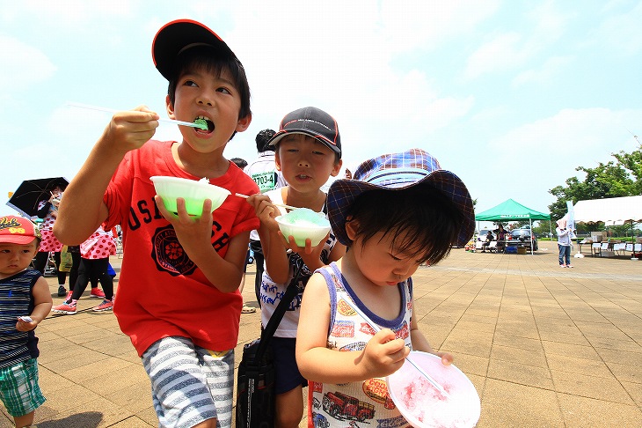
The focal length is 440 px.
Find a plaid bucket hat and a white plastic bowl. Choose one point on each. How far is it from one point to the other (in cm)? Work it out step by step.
Plaid bucket hat: at (398, 180), depth ≈ 81.0 cm
White plastic bowl: at (188, 193), depth ≈ 76.5 cm
Difference in the image plane ≈ 37.8 cm
Depth difference = 81.0 − 76.5 = 4.5 cm
Total distance = √(difference in the image plane² + depth difference²) = √(37.8² + 4.5²) = 38.1 cm
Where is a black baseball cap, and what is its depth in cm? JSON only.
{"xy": [182, 42], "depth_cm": 94.3}
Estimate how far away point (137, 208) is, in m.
0.904
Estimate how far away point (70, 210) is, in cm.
78.3
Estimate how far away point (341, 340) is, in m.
0.798
